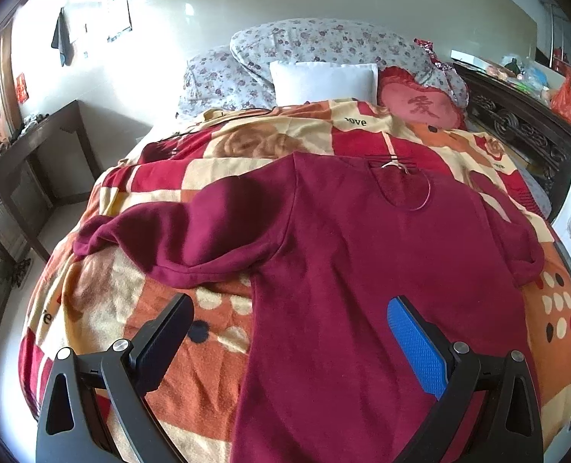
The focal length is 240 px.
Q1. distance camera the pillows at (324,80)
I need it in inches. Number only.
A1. 27.4

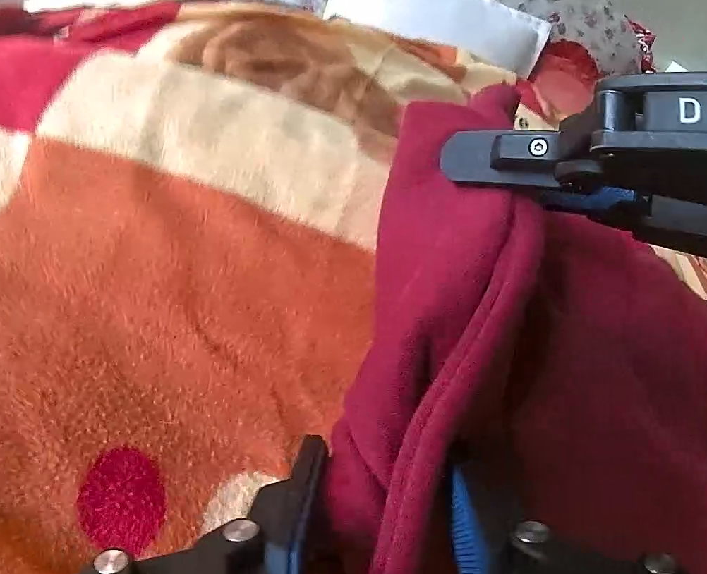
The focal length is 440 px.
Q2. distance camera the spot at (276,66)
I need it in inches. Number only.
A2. 10.1

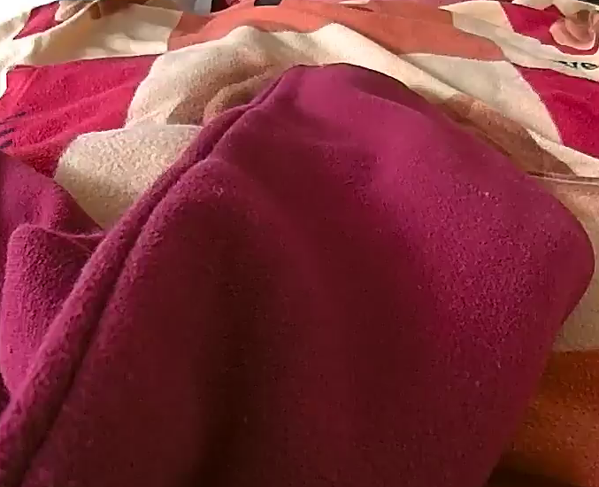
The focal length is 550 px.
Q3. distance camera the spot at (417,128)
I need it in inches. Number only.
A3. 7.1

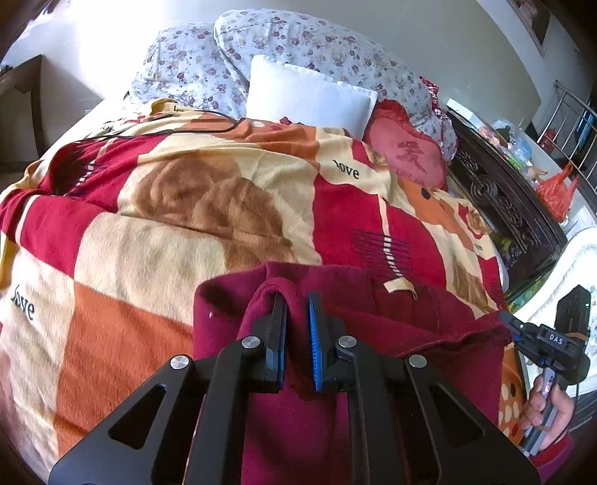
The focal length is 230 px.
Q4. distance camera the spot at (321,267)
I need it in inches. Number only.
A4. 8.0

